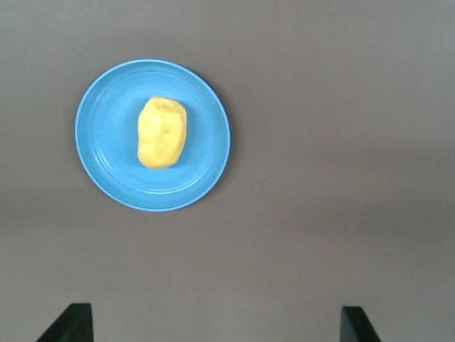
Q1. need to line up on the blue plate at (113,100), how much each way
In cm, please. A rough figure will do. Reply in plain English.
A1. Lining up the fingers on the blue plate at (113,100) means moving them 16 centimeters to the left and 9 centimeters up.

Q2. Is the blue plate at (113,100) still farther away than 50 centimeters along the line the tool tip is pointing?
A2. no

